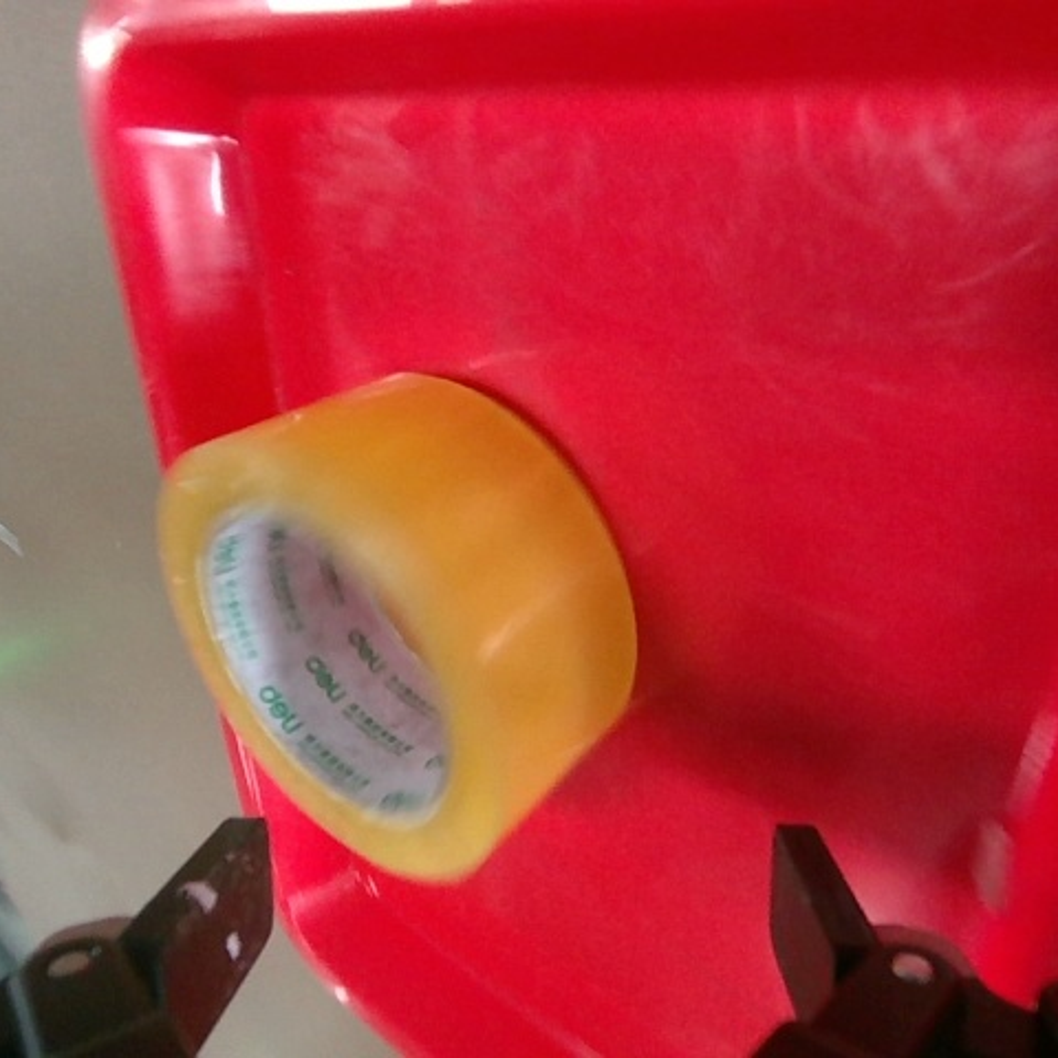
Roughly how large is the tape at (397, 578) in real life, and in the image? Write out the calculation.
True size ≈ 10.3 cm
Edge pixels: (308, 407), (516, 823)
Apparent size = √((516 - 308)² + (823 - 407)²) = 465 px
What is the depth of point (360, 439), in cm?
18.1
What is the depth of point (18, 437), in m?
0.419
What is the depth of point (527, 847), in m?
0.264
